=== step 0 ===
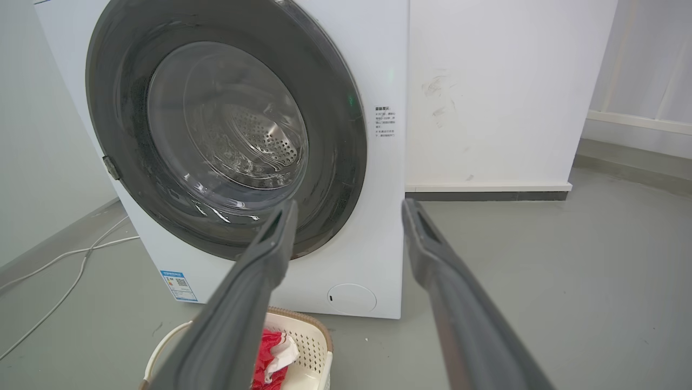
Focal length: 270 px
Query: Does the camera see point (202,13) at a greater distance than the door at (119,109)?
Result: No
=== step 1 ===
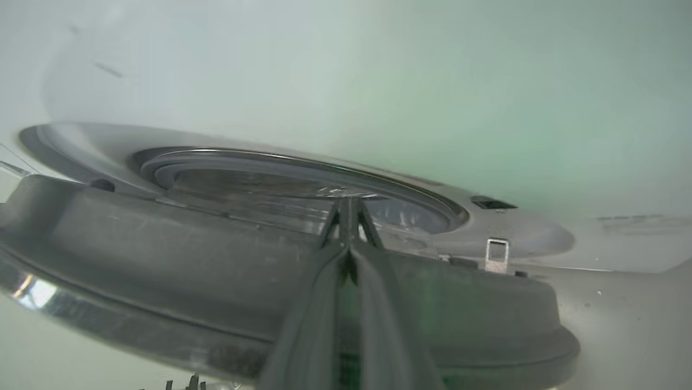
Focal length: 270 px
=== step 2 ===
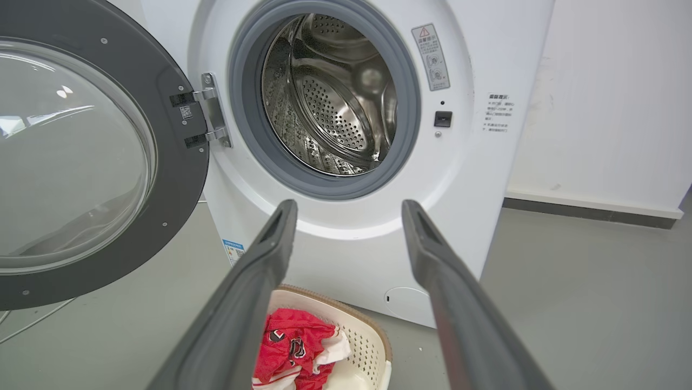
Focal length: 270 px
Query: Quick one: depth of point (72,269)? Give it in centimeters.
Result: 41.3
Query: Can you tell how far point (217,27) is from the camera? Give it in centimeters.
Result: 43.7
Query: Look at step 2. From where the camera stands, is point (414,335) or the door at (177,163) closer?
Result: door at (177,163)
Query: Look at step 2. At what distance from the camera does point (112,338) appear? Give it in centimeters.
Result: 64.4
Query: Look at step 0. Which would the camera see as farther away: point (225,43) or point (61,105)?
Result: point (61,105)
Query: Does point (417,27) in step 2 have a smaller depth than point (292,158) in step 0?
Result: Yes
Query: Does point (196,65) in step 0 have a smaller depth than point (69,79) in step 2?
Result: No
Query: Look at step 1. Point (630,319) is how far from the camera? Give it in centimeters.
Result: 42.5
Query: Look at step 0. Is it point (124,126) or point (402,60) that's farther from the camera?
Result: point (124,126)
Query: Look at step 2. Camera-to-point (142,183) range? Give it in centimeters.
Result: 44.0
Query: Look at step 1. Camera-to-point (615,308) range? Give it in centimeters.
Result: 44.1
